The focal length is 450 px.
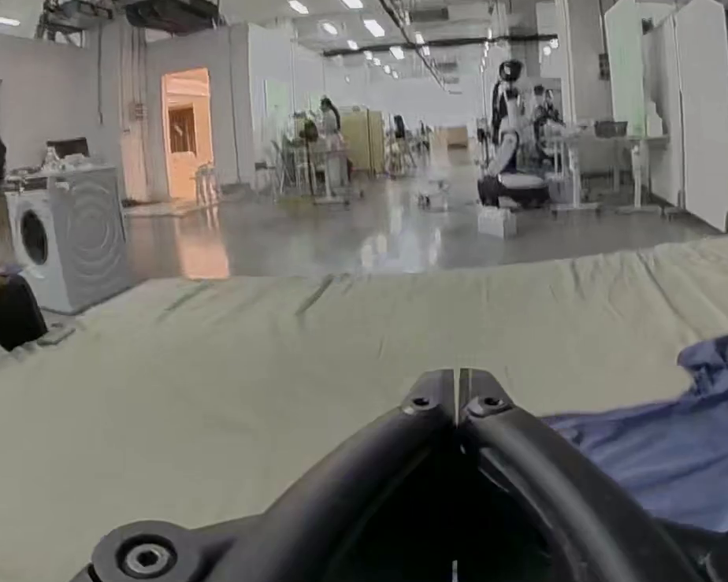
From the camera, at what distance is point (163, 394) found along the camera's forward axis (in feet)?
2.528

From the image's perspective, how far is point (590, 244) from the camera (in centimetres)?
285.1

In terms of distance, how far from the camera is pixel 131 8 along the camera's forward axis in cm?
547.0

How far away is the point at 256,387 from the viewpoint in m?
0.777

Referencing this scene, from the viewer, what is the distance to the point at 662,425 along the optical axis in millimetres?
499

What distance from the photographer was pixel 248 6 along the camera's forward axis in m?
6.702

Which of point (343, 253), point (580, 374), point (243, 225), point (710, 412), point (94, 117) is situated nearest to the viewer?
point (710, 412)

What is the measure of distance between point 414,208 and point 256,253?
203.2 cm

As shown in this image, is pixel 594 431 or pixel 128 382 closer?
pixel 594 431

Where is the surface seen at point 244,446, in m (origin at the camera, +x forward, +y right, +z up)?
(0.625, -0.174, -0.227)

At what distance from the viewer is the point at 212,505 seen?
1.685ft

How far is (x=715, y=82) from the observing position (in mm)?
2104

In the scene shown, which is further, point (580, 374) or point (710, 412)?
point (580, 374)

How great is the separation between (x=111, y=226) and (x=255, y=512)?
2686 mm

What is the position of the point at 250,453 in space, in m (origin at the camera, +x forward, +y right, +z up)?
(0.609, -0.163, -0.231)

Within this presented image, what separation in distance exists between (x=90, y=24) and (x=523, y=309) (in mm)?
8323

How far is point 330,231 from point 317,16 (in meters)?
4.814

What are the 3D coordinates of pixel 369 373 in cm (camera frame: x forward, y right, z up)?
(78.6, 0.6, -14.5)

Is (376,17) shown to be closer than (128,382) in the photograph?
No

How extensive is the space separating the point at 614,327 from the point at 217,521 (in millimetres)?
741

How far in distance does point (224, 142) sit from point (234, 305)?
6548 mm

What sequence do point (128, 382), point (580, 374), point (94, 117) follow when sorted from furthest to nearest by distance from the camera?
point (94, 117), point (128, 382), point (580, 374)

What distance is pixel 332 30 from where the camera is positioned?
693.9 centimetres
